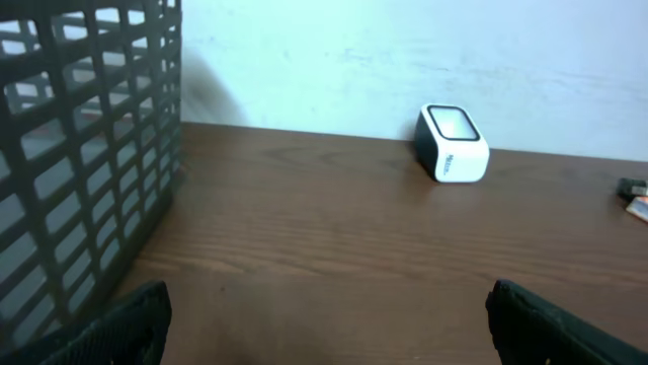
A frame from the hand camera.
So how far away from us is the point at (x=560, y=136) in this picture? 66.6 centimetres
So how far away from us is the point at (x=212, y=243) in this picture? 34.4 centimetres
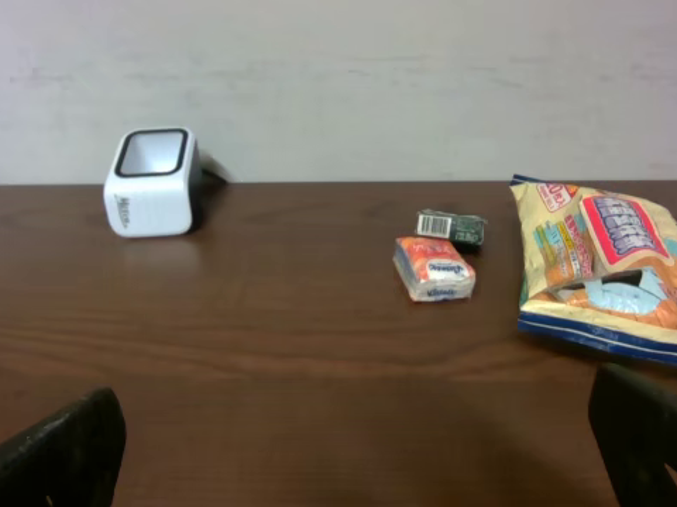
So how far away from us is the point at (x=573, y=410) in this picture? 29.3 centimetres
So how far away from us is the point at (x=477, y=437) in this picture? 27.8 centimetres
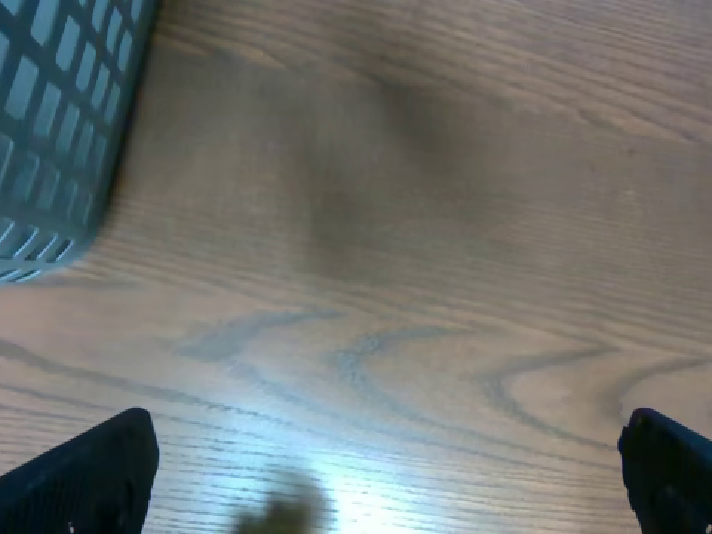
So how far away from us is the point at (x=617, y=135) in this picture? 38.6 centimetres
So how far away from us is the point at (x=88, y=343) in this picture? 34.6 centimetres
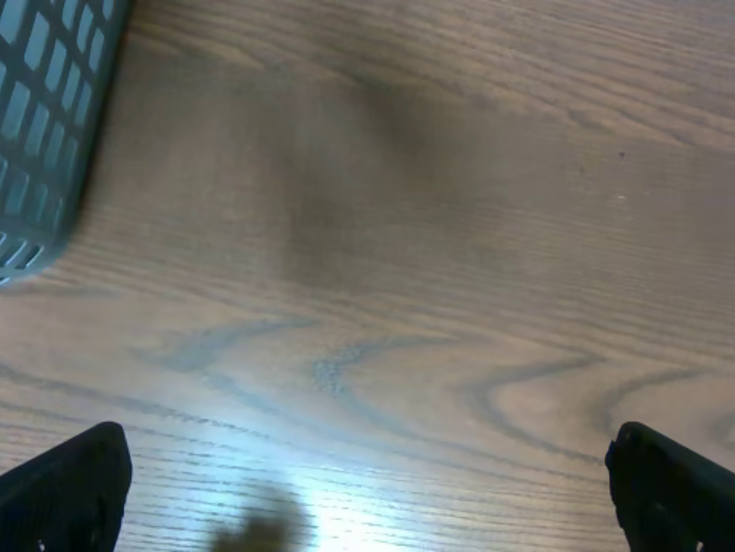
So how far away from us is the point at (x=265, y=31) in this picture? 37.7 centimetres
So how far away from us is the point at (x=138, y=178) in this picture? 35.3 centimetres
